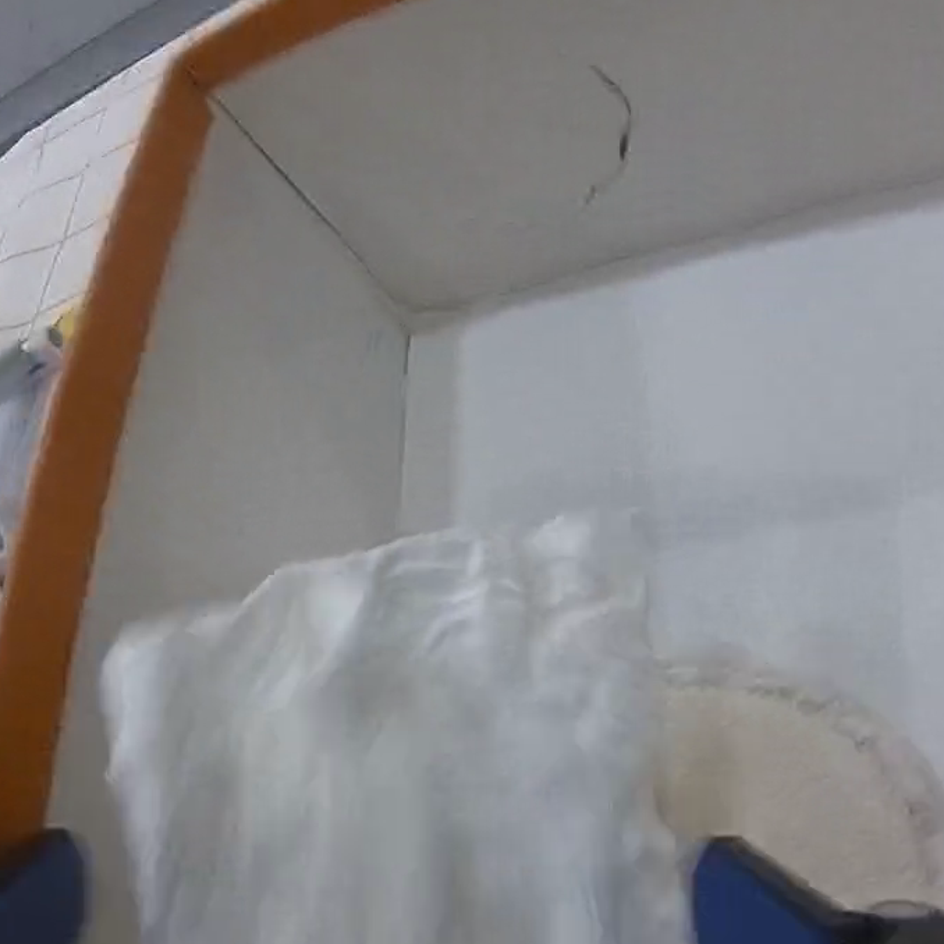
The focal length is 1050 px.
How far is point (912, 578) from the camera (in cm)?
19.8
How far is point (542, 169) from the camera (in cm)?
24.4
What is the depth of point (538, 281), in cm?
28.2
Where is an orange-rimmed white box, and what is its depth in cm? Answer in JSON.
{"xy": [131, 318], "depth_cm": 19.7}
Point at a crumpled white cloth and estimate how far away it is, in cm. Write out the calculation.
Pixel: (410, 805)
Endpoints: (141, 926), (661, 807)
Size in pixels = √((661 - 141)² + (926 - 807)²) = 533 px
Actual size ≈ 7.0 cm
Distance = focal length · actual size / size in pixels = 1050 · 7.0 / 533 = 13.8 cm
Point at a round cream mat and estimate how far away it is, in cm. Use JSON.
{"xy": [813, 777], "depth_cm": 18.7}
